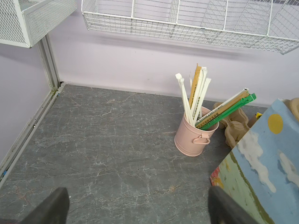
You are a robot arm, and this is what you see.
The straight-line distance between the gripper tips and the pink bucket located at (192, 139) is 15.1in.
